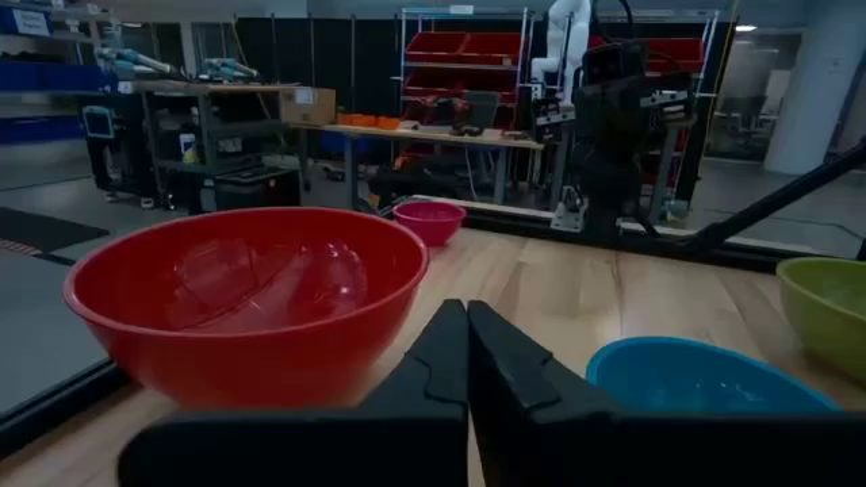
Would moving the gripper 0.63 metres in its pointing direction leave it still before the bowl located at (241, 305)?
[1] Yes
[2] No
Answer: 2
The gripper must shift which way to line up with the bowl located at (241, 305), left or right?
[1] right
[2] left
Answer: 2
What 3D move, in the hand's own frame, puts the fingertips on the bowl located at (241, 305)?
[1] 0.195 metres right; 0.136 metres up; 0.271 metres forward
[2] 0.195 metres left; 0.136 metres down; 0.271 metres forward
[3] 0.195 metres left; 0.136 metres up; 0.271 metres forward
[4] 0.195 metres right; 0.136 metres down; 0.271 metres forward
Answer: 2
